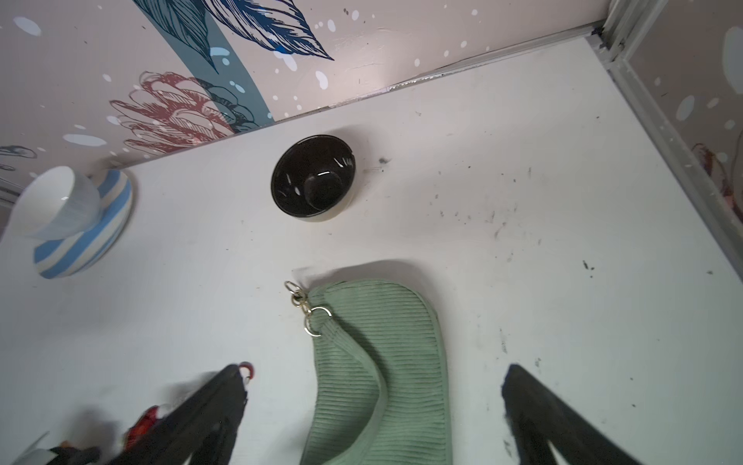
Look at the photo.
range to the bag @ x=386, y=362 from gripper tips: 20.7 centimeters
